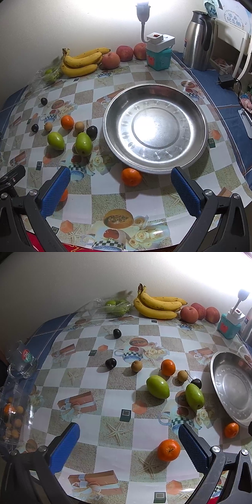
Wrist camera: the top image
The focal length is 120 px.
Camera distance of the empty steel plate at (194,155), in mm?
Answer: roughly 197 mm
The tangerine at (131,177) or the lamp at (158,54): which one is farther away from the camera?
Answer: the lamp
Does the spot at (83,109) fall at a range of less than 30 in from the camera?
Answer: yep
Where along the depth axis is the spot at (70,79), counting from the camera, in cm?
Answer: roughly 43.1 cm
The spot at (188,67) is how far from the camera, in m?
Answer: roughly 0.414 m
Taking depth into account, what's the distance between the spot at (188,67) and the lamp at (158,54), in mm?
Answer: roughly 172 mm
